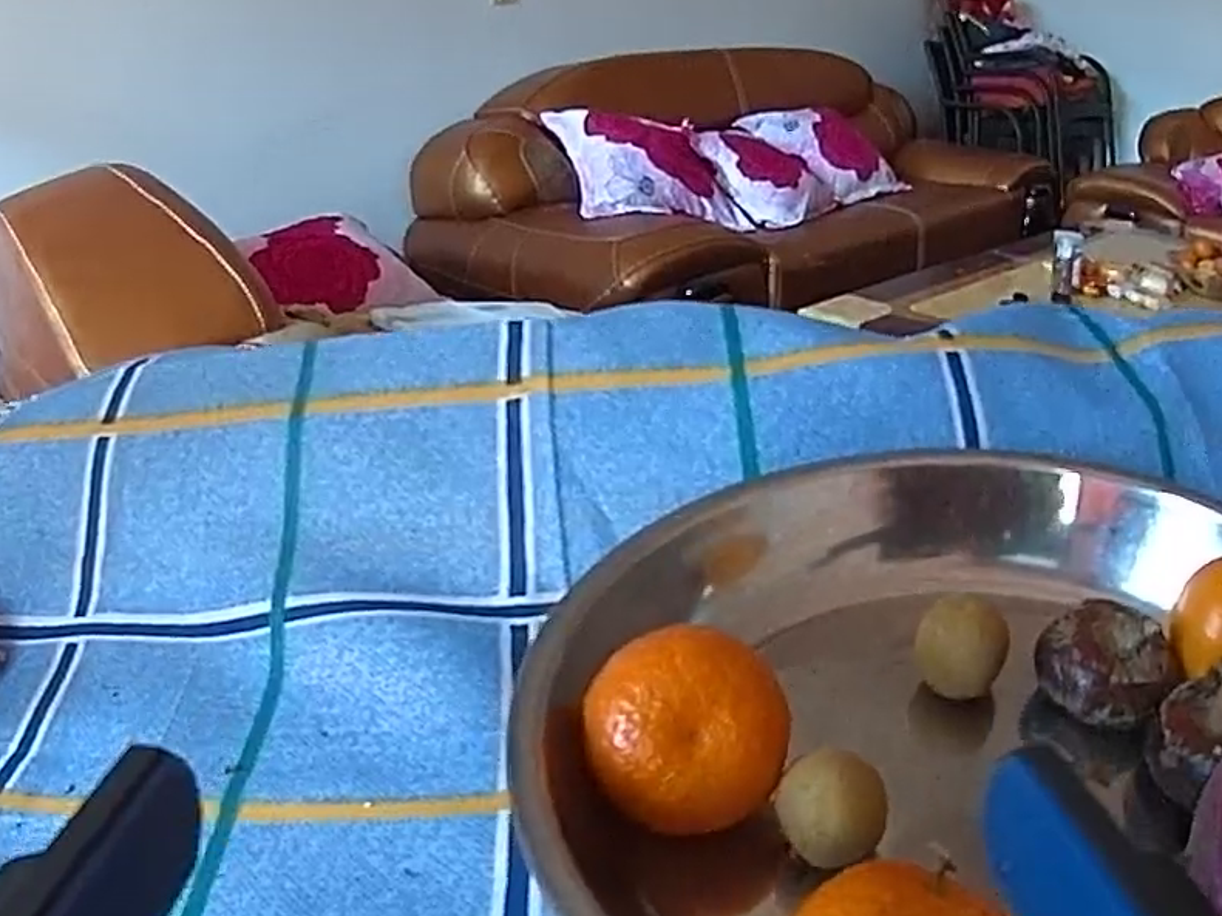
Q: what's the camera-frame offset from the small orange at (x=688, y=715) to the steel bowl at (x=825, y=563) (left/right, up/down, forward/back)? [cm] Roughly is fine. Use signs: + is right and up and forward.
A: +5, +3, +9
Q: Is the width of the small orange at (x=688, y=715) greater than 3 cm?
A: Yes
